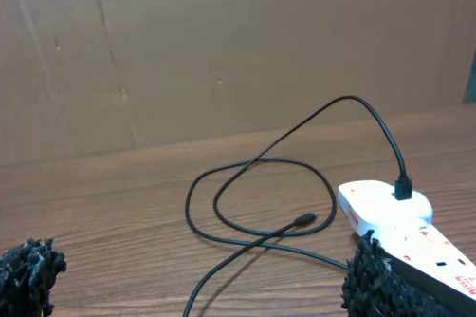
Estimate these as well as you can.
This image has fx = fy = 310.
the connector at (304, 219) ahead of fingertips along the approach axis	0.223 m
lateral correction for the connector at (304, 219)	right
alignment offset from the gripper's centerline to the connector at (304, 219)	right 0.118 m / down 0.160 m
